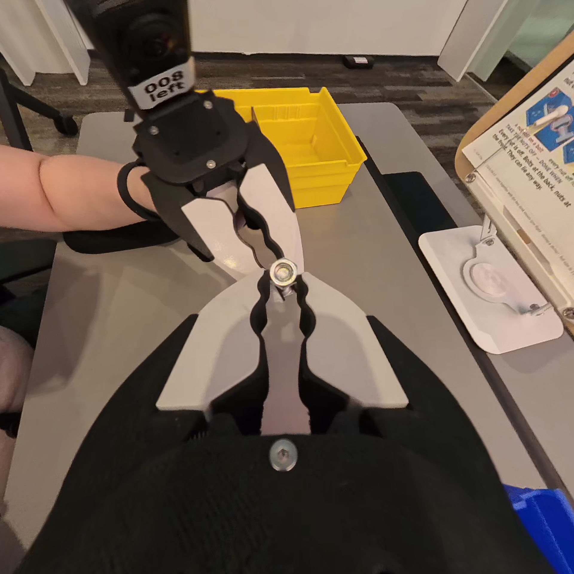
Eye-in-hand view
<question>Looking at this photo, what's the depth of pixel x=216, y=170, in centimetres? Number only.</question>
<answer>16.4</answer>
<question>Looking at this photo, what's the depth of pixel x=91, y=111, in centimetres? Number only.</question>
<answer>166.1</answer>
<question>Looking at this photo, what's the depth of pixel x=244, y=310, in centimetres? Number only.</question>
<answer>9.8</answer>
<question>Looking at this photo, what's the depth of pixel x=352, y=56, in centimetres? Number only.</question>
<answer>233.1</answer>
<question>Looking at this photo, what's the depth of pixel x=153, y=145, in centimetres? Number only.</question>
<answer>15.7</answer>
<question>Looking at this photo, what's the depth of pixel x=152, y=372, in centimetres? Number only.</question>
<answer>7.2</answer>
